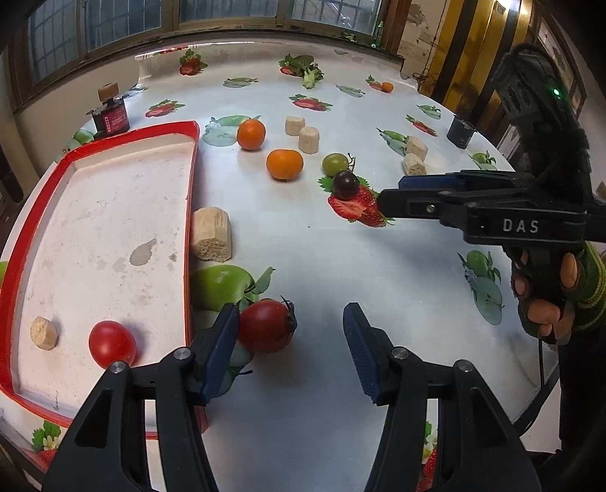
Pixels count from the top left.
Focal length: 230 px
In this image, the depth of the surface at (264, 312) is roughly 0.121 m.
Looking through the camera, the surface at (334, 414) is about 0.116 m away.
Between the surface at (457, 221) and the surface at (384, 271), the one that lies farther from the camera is the surface at (384, 271).
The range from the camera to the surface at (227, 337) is 0.096 m.
